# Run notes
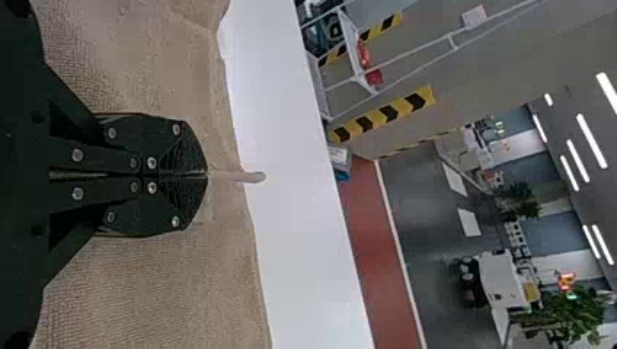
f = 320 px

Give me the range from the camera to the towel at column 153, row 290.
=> 0.213 m
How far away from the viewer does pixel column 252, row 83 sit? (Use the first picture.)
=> 0.410 m
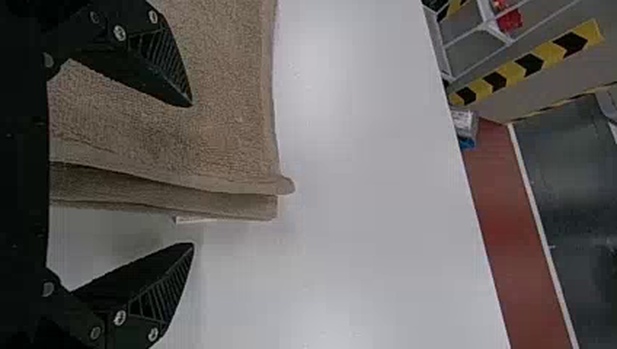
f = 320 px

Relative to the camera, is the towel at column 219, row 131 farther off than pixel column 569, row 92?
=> no
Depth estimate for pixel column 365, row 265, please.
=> 0.277 m
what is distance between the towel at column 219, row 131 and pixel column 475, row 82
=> 2.134 m
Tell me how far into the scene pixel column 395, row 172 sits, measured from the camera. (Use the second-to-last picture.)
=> 3.641 m
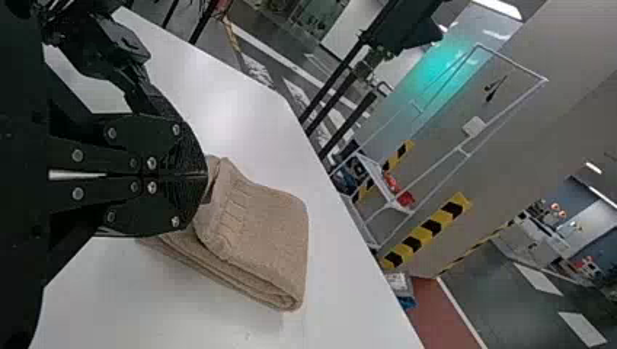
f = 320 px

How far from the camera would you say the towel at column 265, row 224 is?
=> 0.430 m
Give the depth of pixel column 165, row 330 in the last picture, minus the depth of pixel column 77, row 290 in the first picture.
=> 0.109 m
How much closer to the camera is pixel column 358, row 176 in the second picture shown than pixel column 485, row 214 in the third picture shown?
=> 1.992 m
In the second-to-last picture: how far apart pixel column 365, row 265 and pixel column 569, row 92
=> 2.536 m
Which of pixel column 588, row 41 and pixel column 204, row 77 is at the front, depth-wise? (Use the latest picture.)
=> pixel column 204, row 77
